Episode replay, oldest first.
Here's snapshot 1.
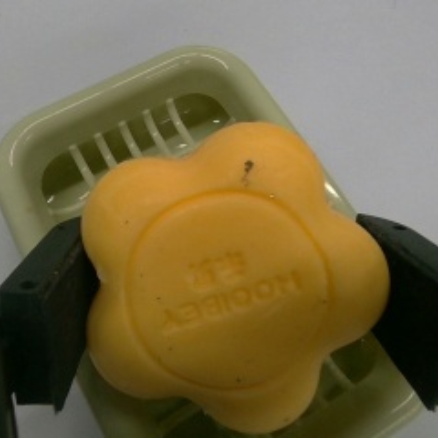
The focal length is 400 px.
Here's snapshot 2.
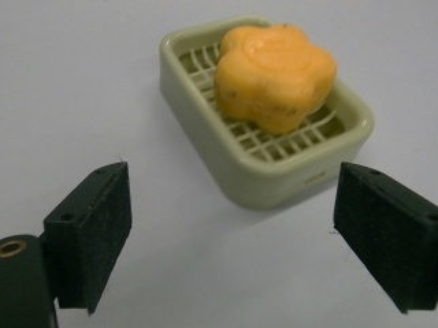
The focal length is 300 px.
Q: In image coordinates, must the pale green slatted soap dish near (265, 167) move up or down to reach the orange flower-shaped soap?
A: up
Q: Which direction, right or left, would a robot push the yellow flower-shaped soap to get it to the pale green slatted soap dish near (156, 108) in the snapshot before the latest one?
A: left
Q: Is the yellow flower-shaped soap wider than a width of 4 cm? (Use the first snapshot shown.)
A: yes
